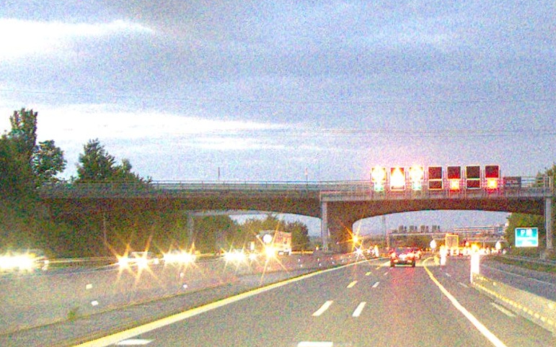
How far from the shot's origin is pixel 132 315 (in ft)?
80.6

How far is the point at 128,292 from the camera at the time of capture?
27.6 metres

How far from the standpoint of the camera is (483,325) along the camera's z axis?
22.5m

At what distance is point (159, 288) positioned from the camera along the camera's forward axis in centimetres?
3105

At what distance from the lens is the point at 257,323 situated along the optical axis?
2321 cm

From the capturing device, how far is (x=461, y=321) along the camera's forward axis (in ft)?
78.0

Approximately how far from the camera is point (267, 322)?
76.0 ft

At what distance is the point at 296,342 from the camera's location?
18562mm

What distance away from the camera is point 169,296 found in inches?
1251
